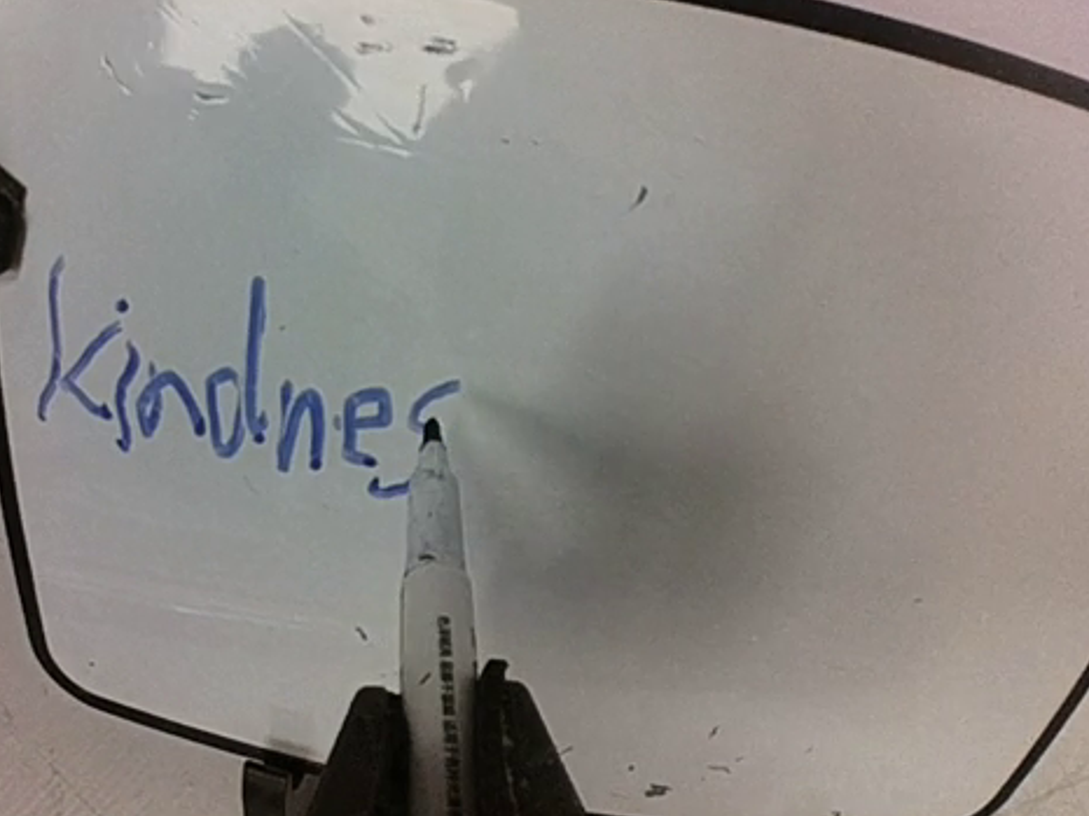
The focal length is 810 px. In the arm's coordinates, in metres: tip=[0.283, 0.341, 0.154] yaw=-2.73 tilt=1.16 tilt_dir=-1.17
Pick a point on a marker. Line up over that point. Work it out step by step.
Marker: at (440, 669)
Going straight down, the gripper lands at: (453, 722)
Offset right in the image ≈ -0.002 m
Offset up in the image ≈ 0.004 m
Image right, in the arm's axes = (cos(yaw), sin(yaw)) = (cos(-2.73), sin(-2.73)) = (-0.916, -0.400)
Image up, in the arm's axes = (-sin(yaw), cos(yaw)) = (0.400, -0.916)
Move = offset right × image right + offset up × image up = -0.002 × (-0.916, -0.400) + 0.004 × (0.400, -0.916) = (0.003, -0.003) m
Goal = tip + move = (0.283, 0.341) + (0.003, -0.003) = (0.286, 0.338) m
Length of the move = √(0.003² + (-0.003)²) = 0.004 m
Already lined up (within 0.02 m)? 0.004 < 0.02, so yes
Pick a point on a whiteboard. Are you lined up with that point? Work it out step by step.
Whiteboard: at (788, 307)
Going straight down, the gripper lands at: (453, 722)
Offset right in the image ≈ 0.061 m
Offset up in the image ≈ 0.067 m
Image right, in the arm's axes = (cos(yaw), sin(yaw)) = (cos(-2.73), sin(-2.73)) = (-0.916, -0.400)
Image up, in the arm's axes = (-sin(yaw), cos(yaw)) = (0.400, -0.916)
Move = offset right × image right + offset up × image up = 0.061 × (-0.916, -0.400) + 0.067 × (0.400, -0.916) = (-0.029, -0.086) m
Goal = tip + move = (0.283, 0.341) + (-0.029, -0.086) = (0.254, 0.255) m
Length of the move = √((-0.029)² + (-0.086)²) = 0.091 m
Lined up (within 0.02 m)? 0.091 ≥ 0.02, so no
